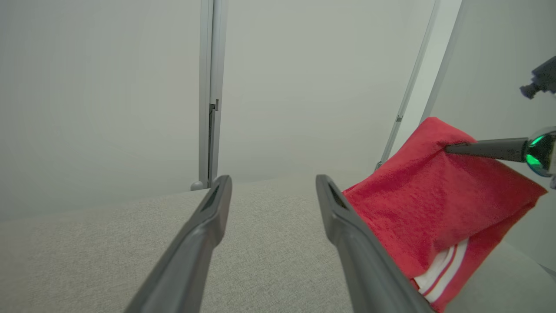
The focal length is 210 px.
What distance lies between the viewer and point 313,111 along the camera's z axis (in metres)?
0.852

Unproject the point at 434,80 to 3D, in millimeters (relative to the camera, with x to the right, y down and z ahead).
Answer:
(746, -411, 1010)

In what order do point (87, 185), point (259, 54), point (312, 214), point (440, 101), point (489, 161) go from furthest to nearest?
point (440, 101) > point (259, 54) > point (87, 185) > point (312, 214) > point (489, 161)

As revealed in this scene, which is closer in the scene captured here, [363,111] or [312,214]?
[312,214]

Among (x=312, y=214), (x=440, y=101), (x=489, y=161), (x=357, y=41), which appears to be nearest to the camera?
(x=489, y=161)

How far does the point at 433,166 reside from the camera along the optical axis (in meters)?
0.292

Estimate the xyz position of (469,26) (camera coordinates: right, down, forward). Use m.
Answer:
(0.805, -0.588, 0.859)

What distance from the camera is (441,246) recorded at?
0.262m

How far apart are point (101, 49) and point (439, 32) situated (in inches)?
52.08

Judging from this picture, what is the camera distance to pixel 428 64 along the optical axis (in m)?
1.034

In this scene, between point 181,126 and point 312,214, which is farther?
point 181,126

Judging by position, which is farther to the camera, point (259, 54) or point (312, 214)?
point (259, 54)

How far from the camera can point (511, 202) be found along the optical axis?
0.240 m

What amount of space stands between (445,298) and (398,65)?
1.087m

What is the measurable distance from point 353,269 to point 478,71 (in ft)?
3.871

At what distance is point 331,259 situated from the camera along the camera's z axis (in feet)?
0.912

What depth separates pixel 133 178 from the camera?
573 mm

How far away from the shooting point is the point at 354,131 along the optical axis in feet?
3.390

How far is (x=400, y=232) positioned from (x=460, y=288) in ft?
0.277

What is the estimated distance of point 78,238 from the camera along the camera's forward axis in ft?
0.830

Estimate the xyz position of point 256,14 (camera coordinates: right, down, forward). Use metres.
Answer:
(-0.070, -0.433, 0.602)

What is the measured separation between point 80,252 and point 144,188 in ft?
1.316

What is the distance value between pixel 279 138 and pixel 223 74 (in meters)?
0.299
